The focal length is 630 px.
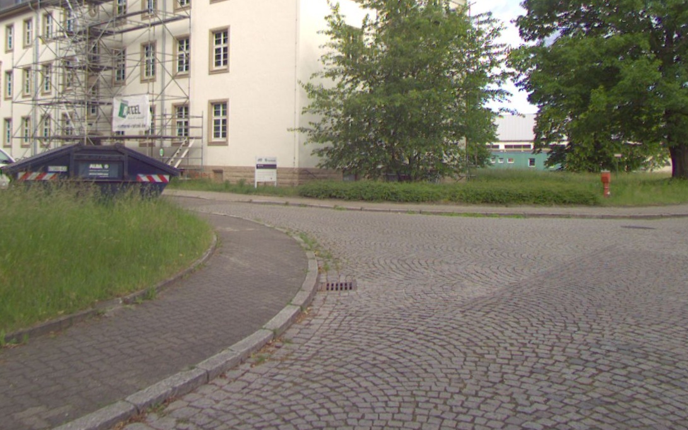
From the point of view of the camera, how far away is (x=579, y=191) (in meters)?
22.5

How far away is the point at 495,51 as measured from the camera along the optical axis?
24027 millimetres

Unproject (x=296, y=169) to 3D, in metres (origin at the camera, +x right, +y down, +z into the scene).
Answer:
(-2.16, -1.93, 27.63)

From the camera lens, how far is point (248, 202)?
831 inches

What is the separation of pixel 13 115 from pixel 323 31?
27948 mm

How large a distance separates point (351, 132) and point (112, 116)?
45.7ft

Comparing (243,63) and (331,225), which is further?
(243,63)

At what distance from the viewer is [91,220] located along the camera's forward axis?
29.8 feet

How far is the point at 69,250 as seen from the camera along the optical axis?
673 centimetres

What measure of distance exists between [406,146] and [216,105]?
51.3 feet

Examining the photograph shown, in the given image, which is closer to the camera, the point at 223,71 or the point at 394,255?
the point at 394,255

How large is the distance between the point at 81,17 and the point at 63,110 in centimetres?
601

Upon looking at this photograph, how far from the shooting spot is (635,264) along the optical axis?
30.2 feet

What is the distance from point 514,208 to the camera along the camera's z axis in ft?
66.4

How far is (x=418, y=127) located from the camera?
23.6m

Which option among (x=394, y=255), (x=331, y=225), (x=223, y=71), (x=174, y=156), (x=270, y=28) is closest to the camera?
(x=394, y=255)

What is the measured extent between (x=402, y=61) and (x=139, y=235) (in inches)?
656

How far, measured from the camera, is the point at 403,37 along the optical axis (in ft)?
74.2

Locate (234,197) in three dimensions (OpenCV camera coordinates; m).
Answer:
(-4.16, -0.64, 23.52)

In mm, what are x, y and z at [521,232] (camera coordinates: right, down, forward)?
(3437, 309, 12933)

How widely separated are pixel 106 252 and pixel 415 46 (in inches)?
694

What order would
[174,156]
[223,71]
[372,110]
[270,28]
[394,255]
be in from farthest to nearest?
[174,156] > [223,71] > [270,28] > [372,110] > [394,255]

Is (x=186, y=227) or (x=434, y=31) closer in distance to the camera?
(x=186, y=227)
